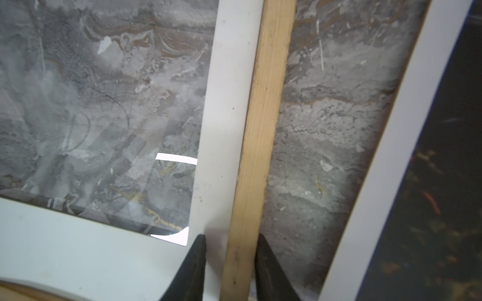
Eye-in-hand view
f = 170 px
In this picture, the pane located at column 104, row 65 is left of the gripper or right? Going by the photo, left.
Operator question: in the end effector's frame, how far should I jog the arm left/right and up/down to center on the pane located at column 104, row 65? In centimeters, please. It's 8.2 cm to the left and 8.3 cm up.
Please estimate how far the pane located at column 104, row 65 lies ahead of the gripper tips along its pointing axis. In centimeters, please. That'd be 6.3 cm.
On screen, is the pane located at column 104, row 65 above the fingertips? Yes.
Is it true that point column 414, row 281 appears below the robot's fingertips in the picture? Yes.
